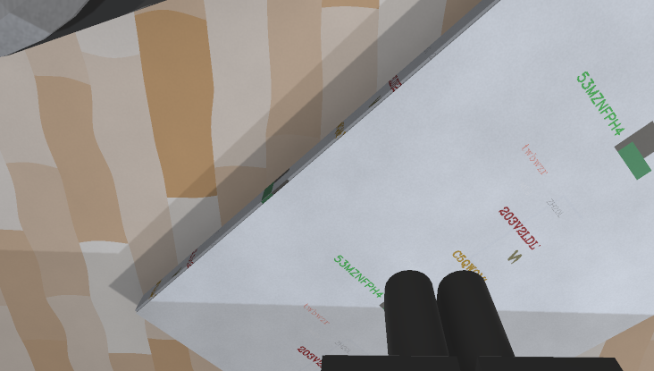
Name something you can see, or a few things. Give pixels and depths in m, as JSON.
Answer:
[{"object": "book", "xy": [487, 179], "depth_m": 0.183}]

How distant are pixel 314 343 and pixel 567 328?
124mm

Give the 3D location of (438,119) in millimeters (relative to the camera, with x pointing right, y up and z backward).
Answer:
(42, 25, -171)

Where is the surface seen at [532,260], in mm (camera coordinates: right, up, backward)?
(91, -33, -201)

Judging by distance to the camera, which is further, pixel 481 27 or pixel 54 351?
pixel 54 351

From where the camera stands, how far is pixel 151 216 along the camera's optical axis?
0.209 m

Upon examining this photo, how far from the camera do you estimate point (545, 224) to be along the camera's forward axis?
0.192m

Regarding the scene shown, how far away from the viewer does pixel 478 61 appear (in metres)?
0.161

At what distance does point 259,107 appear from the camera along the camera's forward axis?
0.183 metres

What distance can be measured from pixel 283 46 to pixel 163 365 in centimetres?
18.7

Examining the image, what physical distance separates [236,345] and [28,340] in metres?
0.114

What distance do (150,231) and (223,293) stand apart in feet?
0.145

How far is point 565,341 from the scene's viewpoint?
0.735 feet

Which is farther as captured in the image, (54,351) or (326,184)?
(54,351)

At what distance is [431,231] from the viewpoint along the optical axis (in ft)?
0.640

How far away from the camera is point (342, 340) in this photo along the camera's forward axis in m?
0.226

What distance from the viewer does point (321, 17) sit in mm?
167
